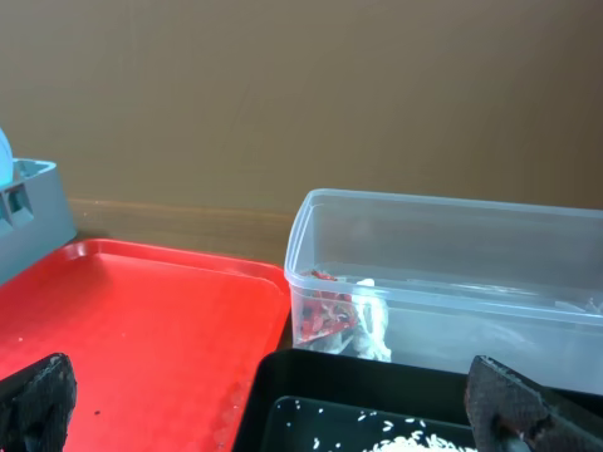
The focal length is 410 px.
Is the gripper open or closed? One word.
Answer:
Open
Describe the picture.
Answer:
Two dark gripper fingers reach over a red tray and a black tray with white bits in it, with a clear plastic container holding a few items behind and a grey object at the left.
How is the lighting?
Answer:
Dim background, brighter foreground
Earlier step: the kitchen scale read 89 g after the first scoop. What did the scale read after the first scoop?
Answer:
The scale read 89 g after the first scoop.
Camera-wise, the surface at 284,165 or the surface at 472,242, which is closer?
Answer:
the surface at 472,242
